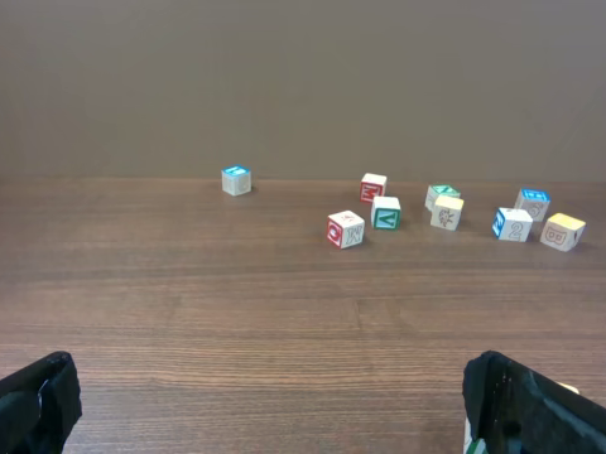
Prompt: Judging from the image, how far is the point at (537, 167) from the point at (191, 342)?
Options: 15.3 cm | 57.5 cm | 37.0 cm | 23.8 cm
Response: 57.5 cm

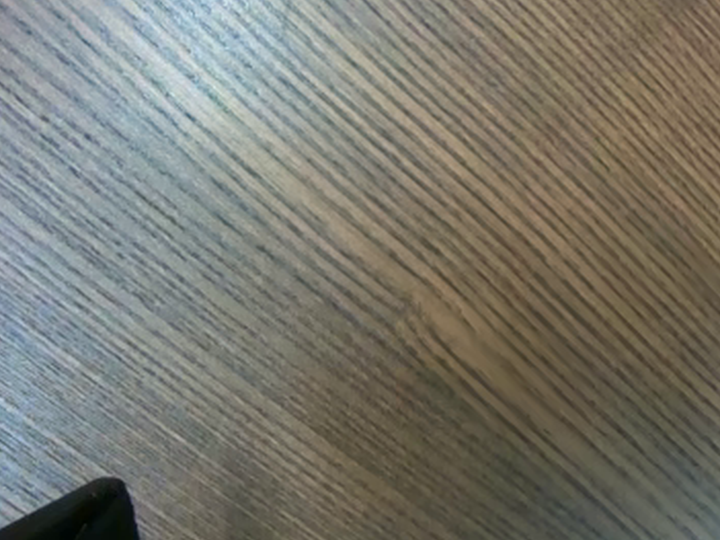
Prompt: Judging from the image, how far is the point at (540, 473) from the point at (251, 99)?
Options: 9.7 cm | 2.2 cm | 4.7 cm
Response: 9.7 cm

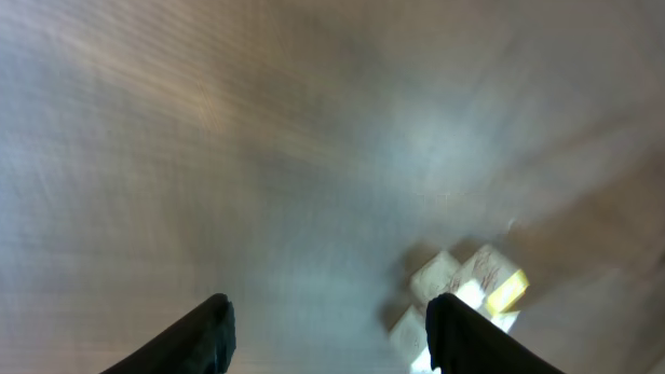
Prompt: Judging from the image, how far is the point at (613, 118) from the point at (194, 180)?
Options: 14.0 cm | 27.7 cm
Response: 27.7 cm

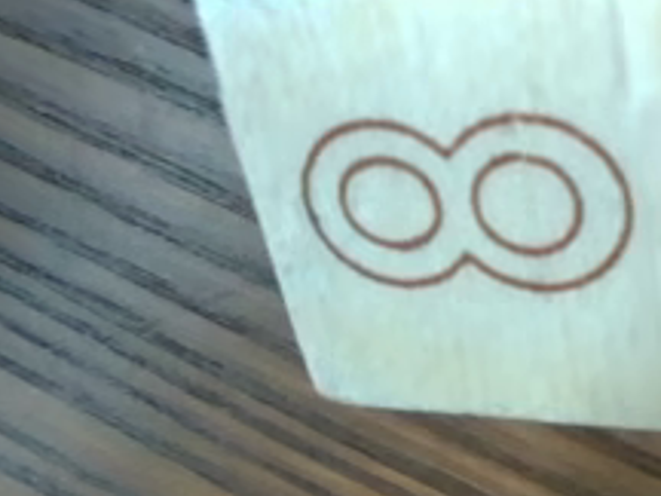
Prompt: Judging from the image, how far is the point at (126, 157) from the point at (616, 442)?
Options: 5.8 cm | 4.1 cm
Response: 5.8 cm

